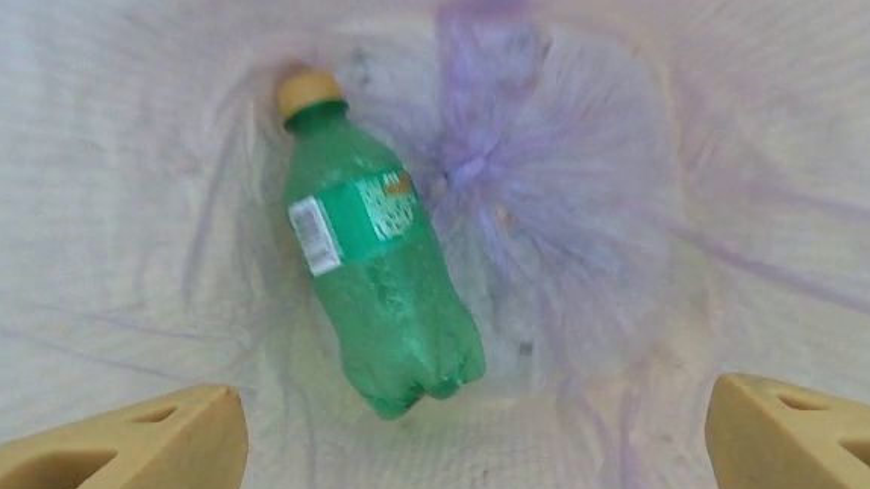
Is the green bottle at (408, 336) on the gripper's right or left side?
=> left
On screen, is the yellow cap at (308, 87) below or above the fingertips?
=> above
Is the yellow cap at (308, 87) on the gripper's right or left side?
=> left
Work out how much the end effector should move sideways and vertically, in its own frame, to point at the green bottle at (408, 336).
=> left: 2.6 cm, down: 9.8 cm
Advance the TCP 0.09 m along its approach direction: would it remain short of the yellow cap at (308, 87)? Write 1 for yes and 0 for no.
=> 1
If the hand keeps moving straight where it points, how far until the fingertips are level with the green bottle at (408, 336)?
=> 13.2 cm
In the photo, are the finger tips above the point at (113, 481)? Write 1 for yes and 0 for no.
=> 1
